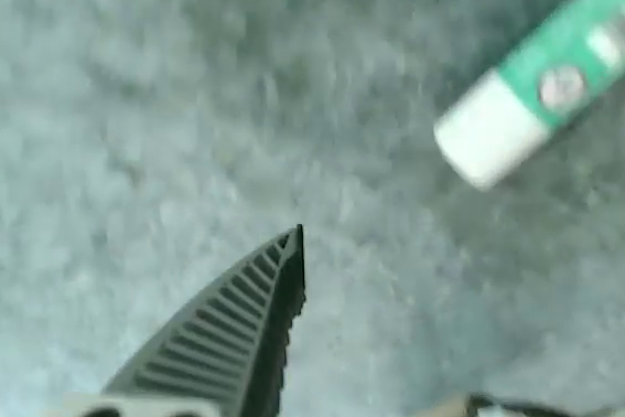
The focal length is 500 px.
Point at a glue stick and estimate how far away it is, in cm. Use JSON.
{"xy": [577, 63], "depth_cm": 11.6}
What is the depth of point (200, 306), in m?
0.100
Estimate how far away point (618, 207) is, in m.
0.165
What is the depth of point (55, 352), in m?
0.179
